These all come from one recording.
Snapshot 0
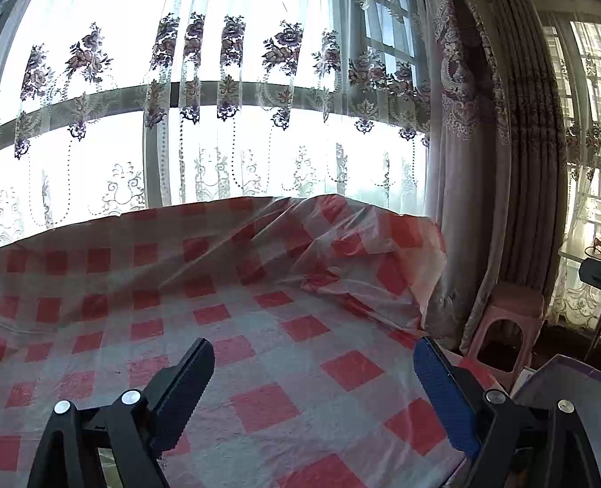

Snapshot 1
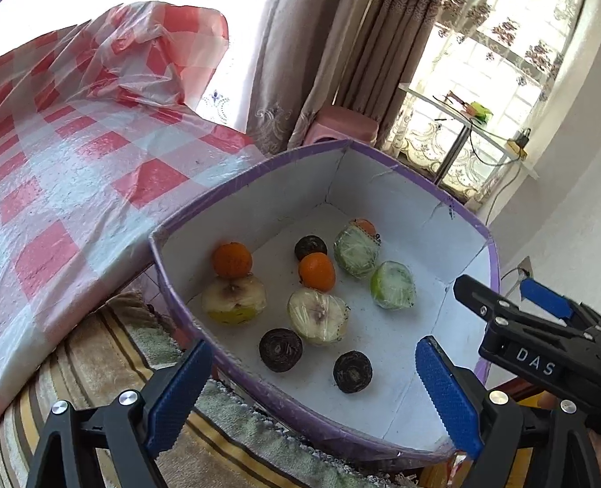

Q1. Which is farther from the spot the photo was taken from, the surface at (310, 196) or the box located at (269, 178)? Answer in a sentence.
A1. Of the two, the surface at (310, 196) and the box located at (269, 178), the farther is the surface at (310, 196).

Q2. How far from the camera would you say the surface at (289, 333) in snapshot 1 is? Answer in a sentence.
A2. The surface at (289, 333) in snapshot 1 is at a depth of 0.244 m.

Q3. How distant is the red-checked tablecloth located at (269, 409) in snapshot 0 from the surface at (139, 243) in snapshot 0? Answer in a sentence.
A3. The actual distance between the surface at (139, 243) in snapshot 0 and the red-checked tablecloth located at (269, 409) in snapshot 0 is close to 0.461 m.

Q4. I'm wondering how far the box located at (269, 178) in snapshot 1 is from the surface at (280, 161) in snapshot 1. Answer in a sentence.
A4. The distance separating the surface at (280, 161) in snapshot 1 and the box located at (269, 178) in snapshot 1 is roughly 0.022 m.

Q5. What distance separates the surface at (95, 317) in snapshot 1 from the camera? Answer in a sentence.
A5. The distance from the camera to the surface at (95, 317) in snapshot 1 is 0.145 m.

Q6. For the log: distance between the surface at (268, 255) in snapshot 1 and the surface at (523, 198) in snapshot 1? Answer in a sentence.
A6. As the crow flies, the surface at (268, 255) in snapshot 1 to the surface at (523, 198) in snapshot 1 is 1.288 m.

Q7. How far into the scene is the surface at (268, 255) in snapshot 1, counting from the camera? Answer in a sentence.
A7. The surface at (268, 255) in snapshot 1 appears at a camera distance of 0.333 m.

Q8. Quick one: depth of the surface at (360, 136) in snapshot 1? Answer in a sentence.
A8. The camera is separated from the surface at (360, 136) in snapshot 1 by 1.069 m.

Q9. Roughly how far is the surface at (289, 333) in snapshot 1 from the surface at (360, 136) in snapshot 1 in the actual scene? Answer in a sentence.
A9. The surface at (289, 333) in snapshot 1 and the surface at (360, 136) in snapshot 1 are 1.016 m apart.

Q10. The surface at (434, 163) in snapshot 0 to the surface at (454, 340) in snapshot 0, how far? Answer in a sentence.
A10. From the surface at (434, 163) in snapshot 0 to the surface at (454, 340) in snapshot 0 it is 0.795 m.

